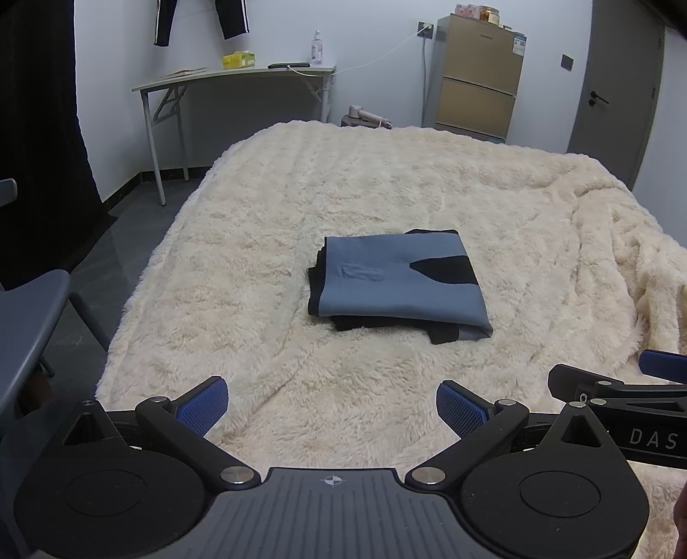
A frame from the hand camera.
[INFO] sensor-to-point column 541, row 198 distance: 66.2 cm
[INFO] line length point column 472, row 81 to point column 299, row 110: 92.4 cm
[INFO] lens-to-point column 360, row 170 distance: 65.1 cm
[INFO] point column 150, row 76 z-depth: 129.4 cm
